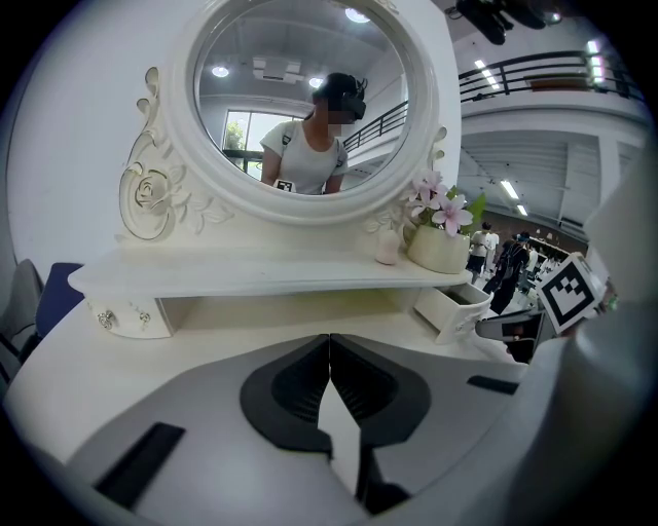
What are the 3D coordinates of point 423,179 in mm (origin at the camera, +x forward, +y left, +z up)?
(253, -185, 155)

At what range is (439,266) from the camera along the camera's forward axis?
0.25 meters

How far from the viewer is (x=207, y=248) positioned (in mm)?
217

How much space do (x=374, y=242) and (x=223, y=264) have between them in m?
0.27

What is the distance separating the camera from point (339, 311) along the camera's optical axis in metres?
0.26

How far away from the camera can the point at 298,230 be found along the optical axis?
0.841 feet

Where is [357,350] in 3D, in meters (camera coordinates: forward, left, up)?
(0.080, -0.017, -0.052)

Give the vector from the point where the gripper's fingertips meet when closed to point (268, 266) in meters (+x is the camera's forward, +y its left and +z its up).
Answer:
(0.079, 0.082, 0.044)

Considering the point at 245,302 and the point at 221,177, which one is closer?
the point at 221,177

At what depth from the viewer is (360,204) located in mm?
256

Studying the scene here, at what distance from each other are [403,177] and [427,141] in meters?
0.11

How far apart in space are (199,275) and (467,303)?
0.47 m

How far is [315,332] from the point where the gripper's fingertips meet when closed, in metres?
0.12

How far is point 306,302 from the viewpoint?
10.70 inches

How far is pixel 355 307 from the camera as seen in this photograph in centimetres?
27.6

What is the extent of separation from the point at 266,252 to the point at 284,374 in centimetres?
20.0

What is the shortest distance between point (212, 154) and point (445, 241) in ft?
1.30

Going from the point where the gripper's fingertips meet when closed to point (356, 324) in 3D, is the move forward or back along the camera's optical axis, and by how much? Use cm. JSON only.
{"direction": "forward", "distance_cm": 12.8}

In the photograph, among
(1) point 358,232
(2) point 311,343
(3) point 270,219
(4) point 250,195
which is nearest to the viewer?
(2) point 311,343

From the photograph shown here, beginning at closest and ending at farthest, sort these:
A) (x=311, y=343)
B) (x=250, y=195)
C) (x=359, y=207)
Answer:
(x=311, y=343) → (x=250, y=195) → (x=359, y=207)

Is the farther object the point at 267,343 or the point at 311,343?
the point at 267,343

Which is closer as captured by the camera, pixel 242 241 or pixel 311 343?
pixel 311 343

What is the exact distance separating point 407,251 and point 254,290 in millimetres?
300

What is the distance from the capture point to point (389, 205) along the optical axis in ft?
0.94

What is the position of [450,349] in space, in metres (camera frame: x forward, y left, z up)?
(0.200, -0.209, -0.154)

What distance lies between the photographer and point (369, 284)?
0.19m

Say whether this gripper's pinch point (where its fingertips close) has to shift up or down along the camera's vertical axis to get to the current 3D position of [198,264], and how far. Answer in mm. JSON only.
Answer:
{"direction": "up", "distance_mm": 47}
